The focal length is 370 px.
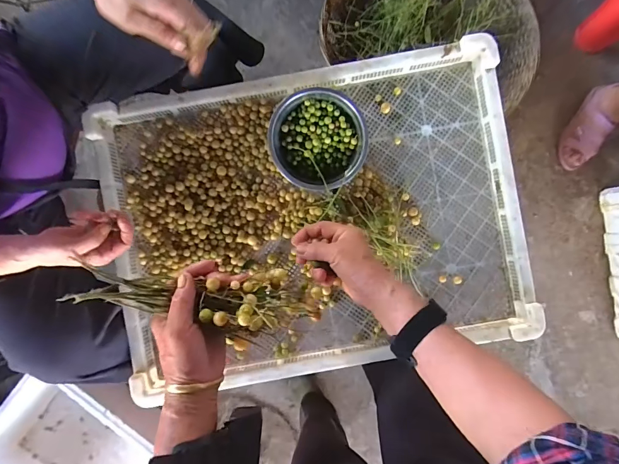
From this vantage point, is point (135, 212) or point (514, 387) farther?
point (135, 212)

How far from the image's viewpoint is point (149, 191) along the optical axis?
76.0 cm

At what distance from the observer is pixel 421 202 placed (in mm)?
748

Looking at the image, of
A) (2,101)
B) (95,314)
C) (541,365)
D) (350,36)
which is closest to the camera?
(2,101)

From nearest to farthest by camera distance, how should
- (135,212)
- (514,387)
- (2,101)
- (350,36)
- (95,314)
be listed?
1. (514,387)
2. (2,101)
3. (95,314)
4. (135,212)
5. (350,36)

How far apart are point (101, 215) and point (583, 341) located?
1248 mm

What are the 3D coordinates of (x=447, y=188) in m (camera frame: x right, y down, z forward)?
(0.282, -0.090, 0.743)

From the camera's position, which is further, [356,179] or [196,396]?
[356,179]

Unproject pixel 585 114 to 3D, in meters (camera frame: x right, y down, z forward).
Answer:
(0.802, -0.342, 1.039)

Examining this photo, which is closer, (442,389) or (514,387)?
(514,387)

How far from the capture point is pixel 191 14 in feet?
1.238

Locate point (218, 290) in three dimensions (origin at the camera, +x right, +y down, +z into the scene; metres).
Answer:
(-0.089, 0.058, 0.367)

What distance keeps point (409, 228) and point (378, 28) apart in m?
0.498

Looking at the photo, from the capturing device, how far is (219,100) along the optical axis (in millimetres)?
732

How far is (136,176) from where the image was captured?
76.3cm

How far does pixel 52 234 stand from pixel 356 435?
3.227ft

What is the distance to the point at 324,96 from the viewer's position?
2.260ft

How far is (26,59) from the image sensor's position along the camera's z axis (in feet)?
2.126

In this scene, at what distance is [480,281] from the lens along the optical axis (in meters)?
0.740

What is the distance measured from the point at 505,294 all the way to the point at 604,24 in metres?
0.843

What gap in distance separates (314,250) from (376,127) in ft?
1.366

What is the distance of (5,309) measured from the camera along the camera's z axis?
1.958 feet

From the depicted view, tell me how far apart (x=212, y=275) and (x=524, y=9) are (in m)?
1.008
